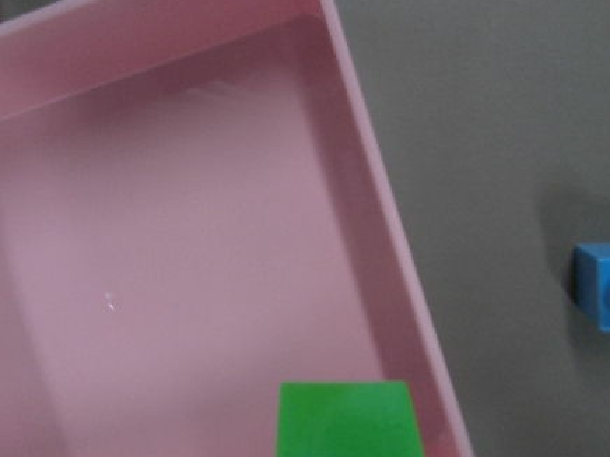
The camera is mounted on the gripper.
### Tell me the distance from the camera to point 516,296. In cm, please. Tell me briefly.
Approximately 31.5 cm.

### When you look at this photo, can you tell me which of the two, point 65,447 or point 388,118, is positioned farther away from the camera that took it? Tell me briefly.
Point 65,447 is deeper.

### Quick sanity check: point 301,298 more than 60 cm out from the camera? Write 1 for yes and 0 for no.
0

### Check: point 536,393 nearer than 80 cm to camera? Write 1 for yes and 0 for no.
1

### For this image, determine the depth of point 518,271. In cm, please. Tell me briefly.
Somewhere near 31.4 cm.

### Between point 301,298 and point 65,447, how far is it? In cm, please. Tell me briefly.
Approximately 15.9 cm.

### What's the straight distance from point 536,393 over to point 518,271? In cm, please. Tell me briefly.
roughly 6.0 cm

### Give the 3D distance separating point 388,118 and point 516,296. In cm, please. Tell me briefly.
Somewhere around 10.6 cm.

